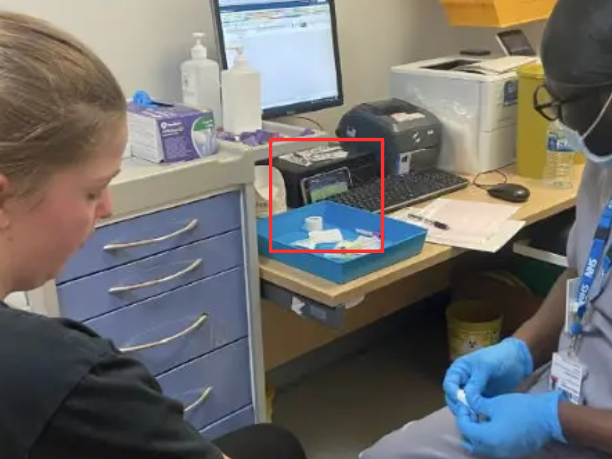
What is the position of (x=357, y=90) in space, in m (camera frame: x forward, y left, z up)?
(2.60, -0.16, 0.43)

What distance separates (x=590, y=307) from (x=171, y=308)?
82 centimetres

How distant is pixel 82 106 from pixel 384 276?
955 mm

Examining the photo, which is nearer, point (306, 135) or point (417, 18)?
point (306, 135)

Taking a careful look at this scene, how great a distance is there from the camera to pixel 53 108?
0.83 metres

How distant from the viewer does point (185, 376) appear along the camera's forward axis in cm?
181

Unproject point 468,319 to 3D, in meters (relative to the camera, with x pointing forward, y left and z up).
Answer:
(2.79, -0.54, -0.30)

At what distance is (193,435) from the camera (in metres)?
0.90

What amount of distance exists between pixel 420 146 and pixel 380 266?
26.6 inches

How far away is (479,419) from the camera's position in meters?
1.48

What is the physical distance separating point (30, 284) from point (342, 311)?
838 mm

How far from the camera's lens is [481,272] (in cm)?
289

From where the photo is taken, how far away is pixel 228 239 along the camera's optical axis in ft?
5.86

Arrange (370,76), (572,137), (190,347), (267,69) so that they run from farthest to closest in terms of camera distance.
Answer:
1. (370,76)
2. (267,69)
3. (190,347)
4. (572,137)

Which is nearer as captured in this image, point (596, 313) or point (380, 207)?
point (596, 313)

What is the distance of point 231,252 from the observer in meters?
1.80

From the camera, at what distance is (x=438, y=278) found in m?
3.02

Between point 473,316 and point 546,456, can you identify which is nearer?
point 546,456

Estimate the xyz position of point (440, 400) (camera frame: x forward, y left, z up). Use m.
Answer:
(2.65, -0.42, -0.54)

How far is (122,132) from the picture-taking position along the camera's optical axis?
0.93 meters

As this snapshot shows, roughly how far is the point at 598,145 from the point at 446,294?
180 cm

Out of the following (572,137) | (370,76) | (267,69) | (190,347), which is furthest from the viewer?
(370,76)

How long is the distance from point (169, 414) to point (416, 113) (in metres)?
1.62
